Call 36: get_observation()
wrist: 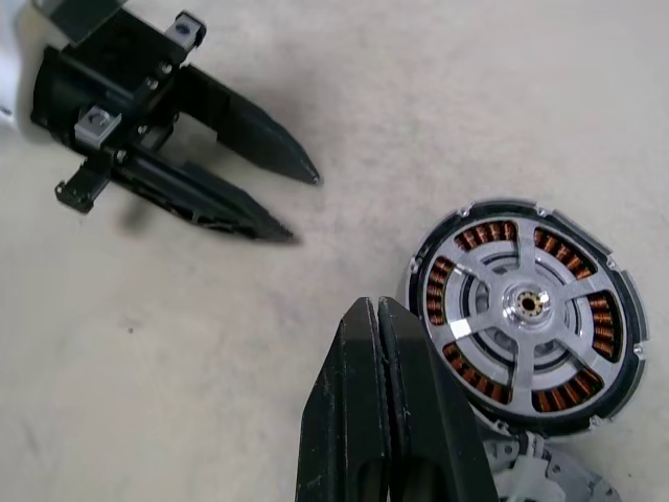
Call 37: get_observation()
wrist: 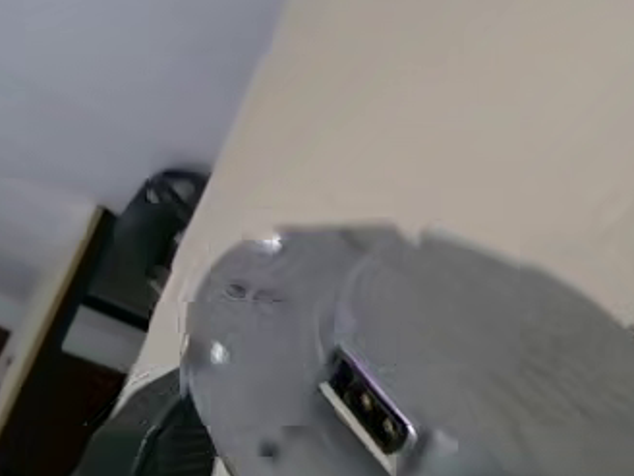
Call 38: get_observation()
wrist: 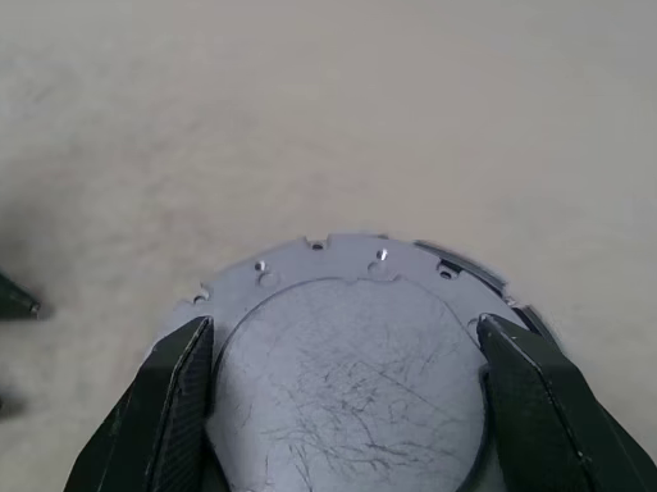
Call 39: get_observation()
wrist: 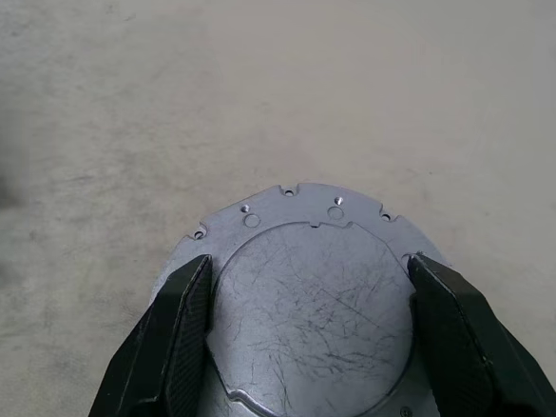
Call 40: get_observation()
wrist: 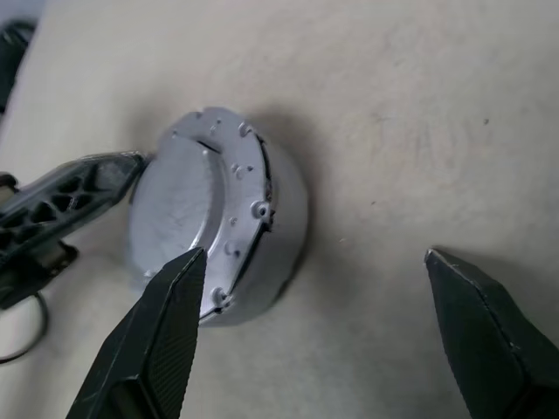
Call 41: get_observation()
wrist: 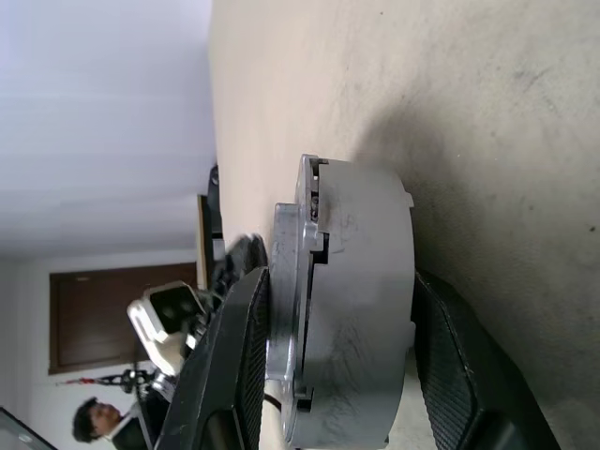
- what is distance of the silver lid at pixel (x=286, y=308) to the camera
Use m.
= 0.087
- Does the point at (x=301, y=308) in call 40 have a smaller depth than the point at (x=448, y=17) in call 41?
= nope
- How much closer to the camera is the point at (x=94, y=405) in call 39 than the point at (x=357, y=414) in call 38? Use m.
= 0.030
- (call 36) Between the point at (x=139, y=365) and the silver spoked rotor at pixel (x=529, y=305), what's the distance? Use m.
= 0.149
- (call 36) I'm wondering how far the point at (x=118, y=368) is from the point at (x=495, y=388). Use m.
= 0.140
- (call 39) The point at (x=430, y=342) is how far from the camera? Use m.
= 0.087
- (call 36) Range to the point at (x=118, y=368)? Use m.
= 0.159
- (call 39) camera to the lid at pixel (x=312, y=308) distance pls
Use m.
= 0.093
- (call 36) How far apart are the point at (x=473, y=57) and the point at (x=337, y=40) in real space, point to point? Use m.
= 0.080
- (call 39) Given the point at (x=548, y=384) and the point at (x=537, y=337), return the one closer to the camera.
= point at (x=548, y=384)
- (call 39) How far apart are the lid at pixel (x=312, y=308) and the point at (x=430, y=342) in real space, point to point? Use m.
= 0.028
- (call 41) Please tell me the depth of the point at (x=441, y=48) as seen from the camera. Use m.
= 0.099
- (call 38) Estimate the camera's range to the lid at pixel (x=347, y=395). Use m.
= 0.094
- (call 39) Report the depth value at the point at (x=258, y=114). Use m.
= 0.158
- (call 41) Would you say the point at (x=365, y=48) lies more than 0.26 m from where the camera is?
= nope
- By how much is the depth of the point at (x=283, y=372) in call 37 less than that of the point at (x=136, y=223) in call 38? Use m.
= 0.093
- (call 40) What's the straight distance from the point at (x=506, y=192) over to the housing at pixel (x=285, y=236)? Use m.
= 0.065
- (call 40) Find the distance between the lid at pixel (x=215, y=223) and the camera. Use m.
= 0.116
